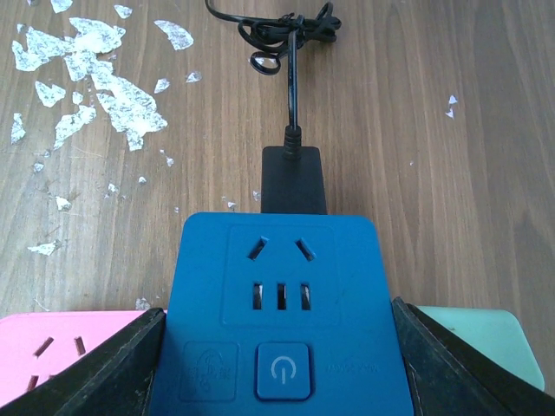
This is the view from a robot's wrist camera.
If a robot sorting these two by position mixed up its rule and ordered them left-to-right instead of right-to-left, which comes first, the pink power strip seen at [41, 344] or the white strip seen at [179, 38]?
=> The pink power strip.
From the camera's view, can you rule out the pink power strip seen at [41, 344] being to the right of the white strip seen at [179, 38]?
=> Yes.
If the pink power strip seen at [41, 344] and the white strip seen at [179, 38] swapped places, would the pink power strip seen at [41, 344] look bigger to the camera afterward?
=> No.
